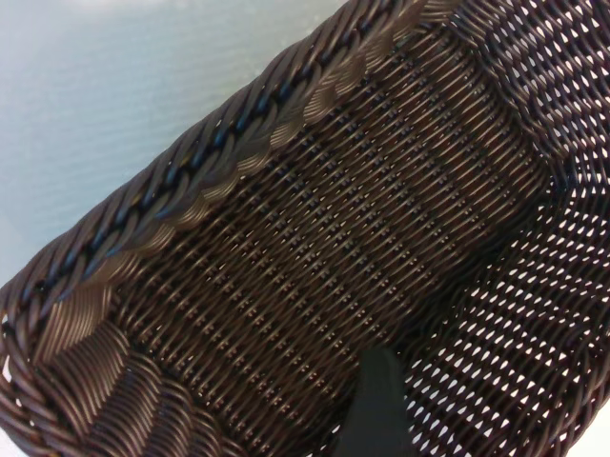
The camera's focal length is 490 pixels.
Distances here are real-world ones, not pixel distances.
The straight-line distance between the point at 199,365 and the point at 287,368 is 1.8 in.
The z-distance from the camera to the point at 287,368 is 10.0 in.
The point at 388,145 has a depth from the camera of 10.2 in.
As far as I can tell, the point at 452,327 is 10.3 in from the camera.
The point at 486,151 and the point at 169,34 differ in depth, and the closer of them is the point at 169,34.
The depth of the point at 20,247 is 8.4 in.
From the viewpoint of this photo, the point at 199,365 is 9.5 in away.
